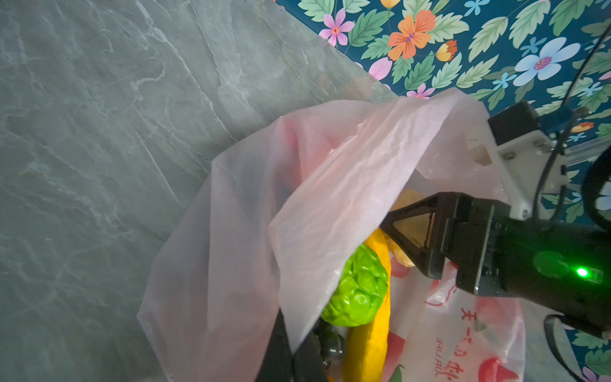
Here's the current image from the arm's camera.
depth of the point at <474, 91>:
0.47 m
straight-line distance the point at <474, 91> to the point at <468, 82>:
0.03 m
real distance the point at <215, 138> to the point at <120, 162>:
0.08 m
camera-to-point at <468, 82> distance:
0.46 m
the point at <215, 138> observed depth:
0.20 m
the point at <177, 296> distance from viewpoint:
0.15 m
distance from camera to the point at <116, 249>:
0.14 m
